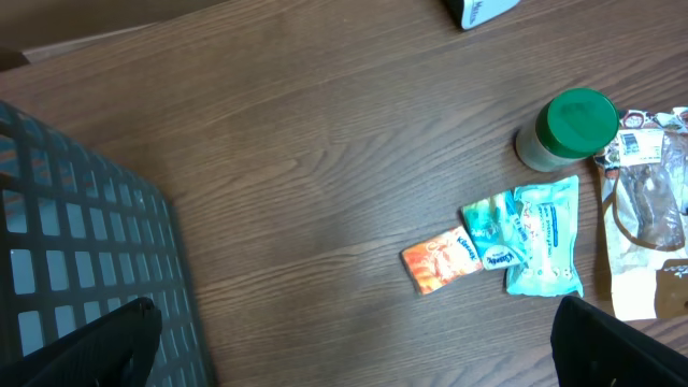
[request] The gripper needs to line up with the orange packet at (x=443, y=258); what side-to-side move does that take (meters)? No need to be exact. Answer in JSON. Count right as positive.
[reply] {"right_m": 0.11}
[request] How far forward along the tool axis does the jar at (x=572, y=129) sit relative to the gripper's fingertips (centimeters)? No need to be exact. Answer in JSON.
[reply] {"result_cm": 25}
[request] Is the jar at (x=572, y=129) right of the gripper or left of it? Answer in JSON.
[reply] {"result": "right"}
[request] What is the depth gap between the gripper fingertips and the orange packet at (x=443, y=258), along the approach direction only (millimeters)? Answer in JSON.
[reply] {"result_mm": 235}
